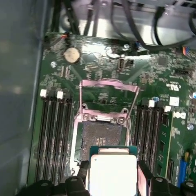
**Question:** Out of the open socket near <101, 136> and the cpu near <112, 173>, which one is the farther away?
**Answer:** The open socket.

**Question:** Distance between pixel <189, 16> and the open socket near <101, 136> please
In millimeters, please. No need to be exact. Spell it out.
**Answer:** Two hundred millimetres.

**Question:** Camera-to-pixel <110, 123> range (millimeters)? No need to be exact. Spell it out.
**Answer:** Two hundred fifteen millimetres.

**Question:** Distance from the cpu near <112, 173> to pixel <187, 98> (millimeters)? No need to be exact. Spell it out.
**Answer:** One hundred fifty millimetres.

